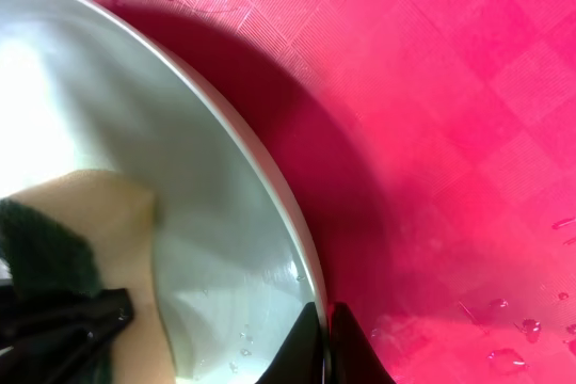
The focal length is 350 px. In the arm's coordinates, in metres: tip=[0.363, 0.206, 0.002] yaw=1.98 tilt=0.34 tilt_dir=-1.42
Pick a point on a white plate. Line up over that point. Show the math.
White plate: at (98, 106)
Going straight down, the gripper lands at: (336, 297)
Error right in the picture ≈ -0.079 m
Error up in the picture ≈ 0.053 m
Picture right, in the arm's axes = (cos(yaw), sin(yaw)) = (cos(1.98), sin(1.98)) = (-0.398, 0.917)
Picture up, in the arm's axes = (-sin(yaw), cos(yaw)) = (-0.917, -0.398)
Move = error right * picture right + error up * picture up = -0.079 * (-0.398, 0.917) + 0.053 * (-0.917, -0.398) = (-0.017, -0.094) m
Goal = tip + move = (0.363, 0.206) + (-0.017, -0.094) = (0.346, 0.112) m
Distance to move = sqrt((-0.017)^2 + (-0.094)^2) = 0.096 m
Lined up before the move (within 0.02 m)? 0.096 >= 0.02, so no
